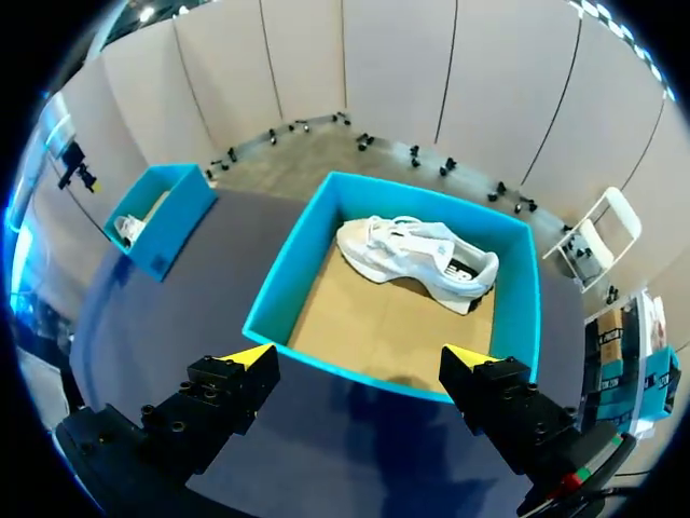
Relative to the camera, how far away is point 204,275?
438 mm

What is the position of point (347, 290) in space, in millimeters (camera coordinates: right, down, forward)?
(-22, 46, 411)

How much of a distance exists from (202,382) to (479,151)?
2.02 meters

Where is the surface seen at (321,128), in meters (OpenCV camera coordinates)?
(-0.434, -1.561, 2.238)

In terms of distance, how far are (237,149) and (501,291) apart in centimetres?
270.5

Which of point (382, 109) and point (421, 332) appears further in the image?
point (382, 109)

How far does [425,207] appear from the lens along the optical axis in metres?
0.38

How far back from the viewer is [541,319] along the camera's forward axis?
370 millimetres

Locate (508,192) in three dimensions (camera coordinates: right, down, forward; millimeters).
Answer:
(1331, -654, 1646)

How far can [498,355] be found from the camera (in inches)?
12.15

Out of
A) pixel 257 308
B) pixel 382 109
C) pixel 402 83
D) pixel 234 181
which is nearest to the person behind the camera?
pixel 257 308

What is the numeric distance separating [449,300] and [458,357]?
30.1 cm

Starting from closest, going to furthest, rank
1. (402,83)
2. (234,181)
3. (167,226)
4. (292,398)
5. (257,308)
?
(257,308)
(292,398)
(167,226)
(402,83)
(234,181)

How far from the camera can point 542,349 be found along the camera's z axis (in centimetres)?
33.9

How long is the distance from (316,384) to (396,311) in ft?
0.61

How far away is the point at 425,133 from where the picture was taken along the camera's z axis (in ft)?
5.43

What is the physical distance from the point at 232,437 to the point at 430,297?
458 mm

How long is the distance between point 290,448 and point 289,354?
21.4 centimetres

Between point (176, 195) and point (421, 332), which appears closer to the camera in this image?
point (421, 332)

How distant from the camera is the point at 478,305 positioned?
0.39m

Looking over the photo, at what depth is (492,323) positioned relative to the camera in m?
0.37

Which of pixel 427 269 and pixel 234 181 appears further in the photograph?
pixel 234 181

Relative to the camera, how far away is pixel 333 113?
87.77 inches
